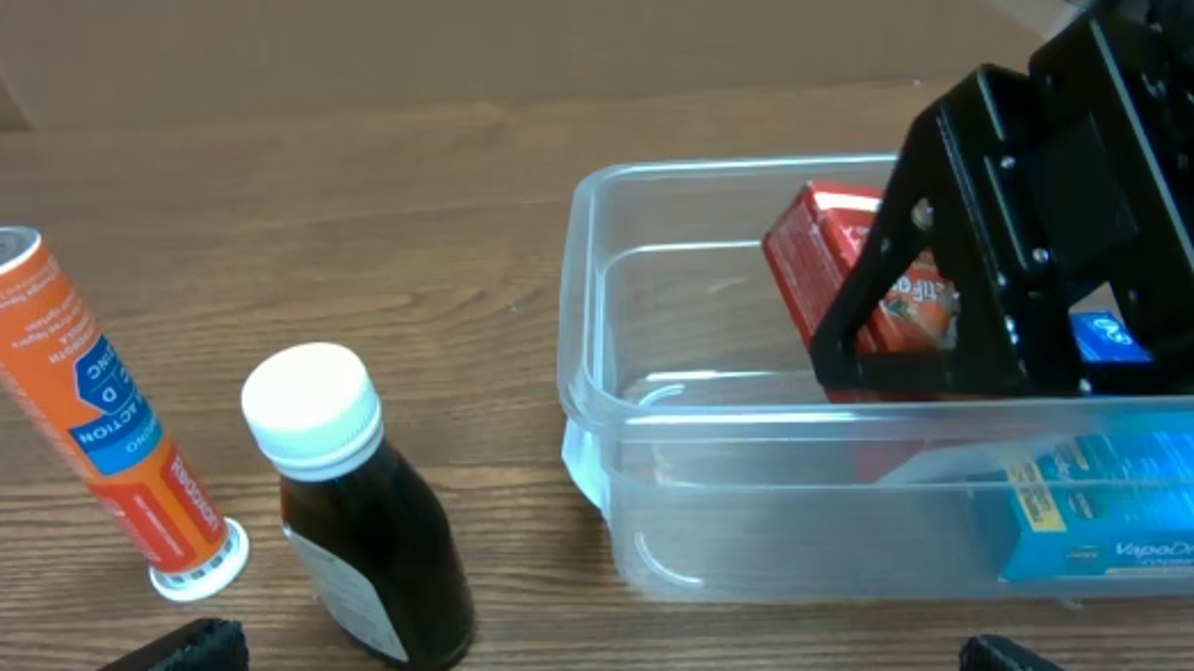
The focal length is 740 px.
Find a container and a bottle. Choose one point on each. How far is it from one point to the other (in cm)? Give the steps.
Container: pixel (775, 494), depth ~ 20.8 cm
Bottle: pixel (364, 521), depth ~ 19.0 cm
Difference across the image ~ 11.0 cm
Depth difference = 20.8 - 19.0 = 1.8 cm
Distance = sqrt(difference across the image**2 + depth difference**2) = sqrt(11.0**2 + 1.8**2) = 11.1 cm
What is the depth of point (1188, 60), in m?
0.139
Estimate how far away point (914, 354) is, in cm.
18.5
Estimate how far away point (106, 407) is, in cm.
21.1
